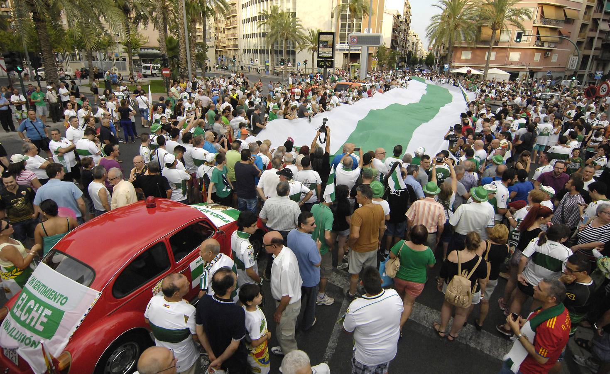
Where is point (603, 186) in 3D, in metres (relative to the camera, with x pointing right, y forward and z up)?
(4.69, 5.05, 0.01)

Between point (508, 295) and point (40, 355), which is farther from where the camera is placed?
point (508, 295)

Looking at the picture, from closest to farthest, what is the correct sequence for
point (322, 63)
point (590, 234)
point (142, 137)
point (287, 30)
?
point (590, 234)
point (142, 137)
point (322, 63)
point (287, 30)

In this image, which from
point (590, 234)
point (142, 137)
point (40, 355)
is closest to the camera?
point (40, 355)

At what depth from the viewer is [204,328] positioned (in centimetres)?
300

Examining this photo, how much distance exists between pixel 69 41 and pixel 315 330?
50.0 meters

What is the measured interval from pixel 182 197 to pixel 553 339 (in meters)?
5.93

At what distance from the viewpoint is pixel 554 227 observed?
384 centimetres

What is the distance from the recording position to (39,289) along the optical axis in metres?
3.29

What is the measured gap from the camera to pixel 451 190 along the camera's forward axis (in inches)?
209

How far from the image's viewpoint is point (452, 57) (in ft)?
204

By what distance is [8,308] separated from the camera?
3559 mm

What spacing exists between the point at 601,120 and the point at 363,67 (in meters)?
17.2

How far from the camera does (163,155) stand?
6.47m

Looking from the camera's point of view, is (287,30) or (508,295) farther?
(287,30)

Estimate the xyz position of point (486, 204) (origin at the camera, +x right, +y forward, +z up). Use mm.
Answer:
(2720, 4816, -264)

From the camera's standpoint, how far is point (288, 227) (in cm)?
480

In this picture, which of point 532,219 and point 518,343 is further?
point 532,219

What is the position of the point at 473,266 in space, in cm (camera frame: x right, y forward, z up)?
(197, 377, -93)

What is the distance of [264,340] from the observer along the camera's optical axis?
3146 mm

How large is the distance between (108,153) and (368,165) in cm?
541

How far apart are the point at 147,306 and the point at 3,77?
52.5m

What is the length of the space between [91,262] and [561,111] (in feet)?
65.6
